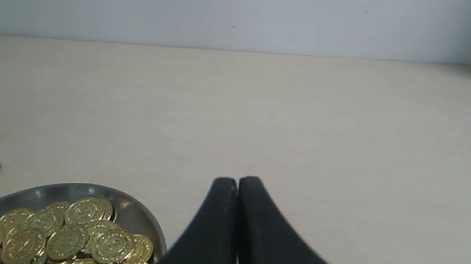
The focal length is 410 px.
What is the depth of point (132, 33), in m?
0.708
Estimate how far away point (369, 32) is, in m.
0.675
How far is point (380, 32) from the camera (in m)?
0.673
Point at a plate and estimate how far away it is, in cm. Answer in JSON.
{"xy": [132, 221], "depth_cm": 35.7}
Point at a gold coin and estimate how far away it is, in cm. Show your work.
Location: (112, 247)
Opposite edges: (92, 249), (132, 244)
Size in pixels = √((132 - 92)² + (249 - 244)²) = 40 px
Actual size ≈ 3.1 cm
Distance = focal length · actual size / size in pixels = 410 · 3.1 / 40 = 31.8 cm
